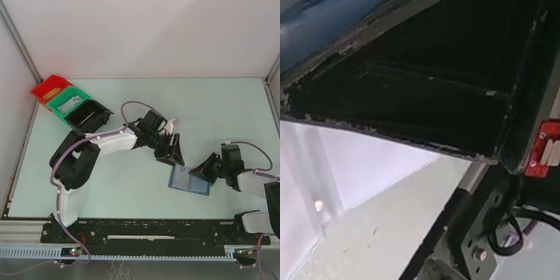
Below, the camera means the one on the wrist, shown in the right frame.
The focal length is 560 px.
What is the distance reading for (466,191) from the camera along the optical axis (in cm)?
38.7

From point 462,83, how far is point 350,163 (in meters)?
0.077

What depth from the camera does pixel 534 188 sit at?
424 millimetres

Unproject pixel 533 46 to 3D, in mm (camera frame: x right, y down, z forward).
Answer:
(34, -29, 187)

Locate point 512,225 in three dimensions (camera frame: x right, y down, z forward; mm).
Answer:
(68, 65, 434)

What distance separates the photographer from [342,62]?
193 millimetres

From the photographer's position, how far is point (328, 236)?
0.265m

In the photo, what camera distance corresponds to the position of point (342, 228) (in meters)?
0.272

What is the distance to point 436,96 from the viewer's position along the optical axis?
0.653 feet

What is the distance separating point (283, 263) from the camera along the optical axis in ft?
0.740

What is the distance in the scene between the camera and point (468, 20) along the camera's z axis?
191 mm

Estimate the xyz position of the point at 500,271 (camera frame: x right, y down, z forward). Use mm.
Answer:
(70, 117, 504)

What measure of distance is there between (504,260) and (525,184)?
108 mm

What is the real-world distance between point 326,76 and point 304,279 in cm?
10.9

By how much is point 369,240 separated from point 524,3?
157 mm

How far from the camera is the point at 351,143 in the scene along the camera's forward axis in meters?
0.249

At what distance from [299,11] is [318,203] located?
0.081 meters
